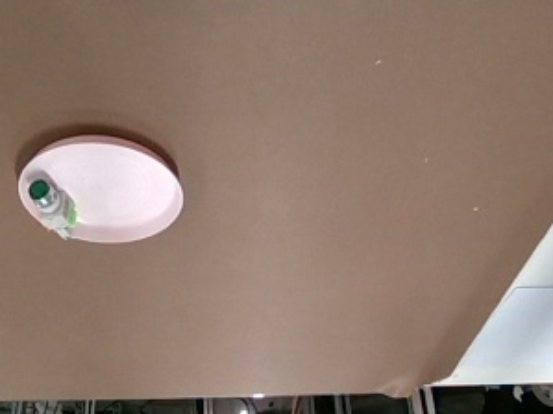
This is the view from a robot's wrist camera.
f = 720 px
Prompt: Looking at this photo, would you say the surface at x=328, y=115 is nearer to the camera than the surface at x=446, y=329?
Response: Yes.

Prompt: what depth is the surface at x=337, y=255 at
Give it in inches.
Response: 39.4 in.

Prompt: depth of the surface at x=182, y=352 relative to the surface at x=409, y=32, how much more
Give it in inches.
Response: 21.0 in.

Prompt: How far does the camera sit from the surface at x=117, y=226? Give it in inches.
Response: 35.2 in.

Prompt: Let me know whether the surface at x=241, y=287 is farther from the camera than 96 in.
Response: No.

